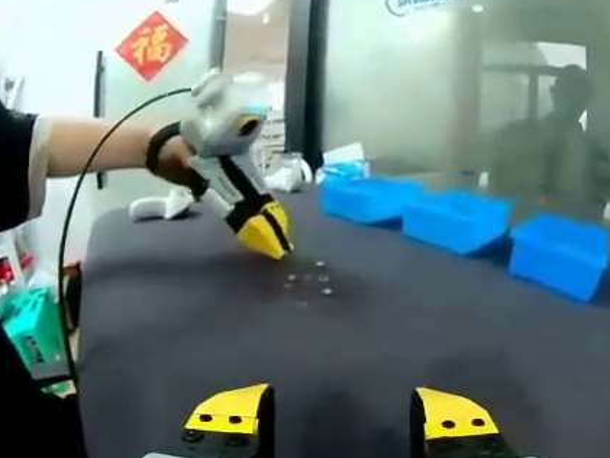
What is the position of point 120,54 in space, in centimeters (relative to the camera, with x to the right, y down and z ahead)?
(-108.9, -100.2, 132.1)

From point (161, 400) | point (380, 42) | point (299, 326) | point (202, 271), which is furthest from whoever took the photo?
point (380, 42)

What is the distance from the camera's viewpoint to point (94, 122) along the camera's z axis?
0.28 metres

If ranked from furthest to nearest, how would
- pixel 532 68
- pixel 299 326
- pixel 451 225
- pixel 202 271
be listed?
1. pixel 532 68
2. pixel 451 225
3. pixel 202 271
4. pixel 299 326

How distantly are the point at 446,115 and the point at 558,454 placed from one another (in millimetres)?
680

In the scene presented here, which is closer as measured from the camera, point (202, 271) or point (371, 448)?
point (371, 448)

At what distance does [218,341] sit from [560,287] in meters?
0.34

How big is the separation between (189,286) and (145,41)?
177.9cm

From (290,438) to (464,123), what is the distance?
0.67 m

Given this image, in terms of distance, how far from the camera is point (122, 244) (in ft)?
1.39

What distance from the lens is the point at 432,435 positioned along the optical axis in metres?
0.07

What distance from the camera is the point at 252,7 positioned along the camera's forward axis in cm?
136.4

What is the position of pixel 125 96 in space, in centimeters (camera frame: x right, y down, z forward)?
(-104.9, -76.1, 142.6)

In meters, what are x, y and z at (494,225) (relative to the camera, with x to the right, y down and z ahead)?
(0.262, -0.008, 0.369)

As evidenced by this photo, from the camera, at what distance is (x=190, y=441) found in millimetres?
65

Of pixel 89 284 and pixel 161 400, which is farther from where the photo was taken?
pixel 89 284

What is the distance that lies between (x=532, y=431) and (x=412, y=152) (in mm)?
698

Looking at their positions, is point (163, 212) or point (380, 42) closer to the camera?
point (163, 212)

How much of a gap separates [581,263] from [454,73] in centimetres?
52.6

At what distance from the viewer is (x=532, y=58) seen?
410mm

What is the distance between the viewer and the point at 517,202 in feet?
1.69

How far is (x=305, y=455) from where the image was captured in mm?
119

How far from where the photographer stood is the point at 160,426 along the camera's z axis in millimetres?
131
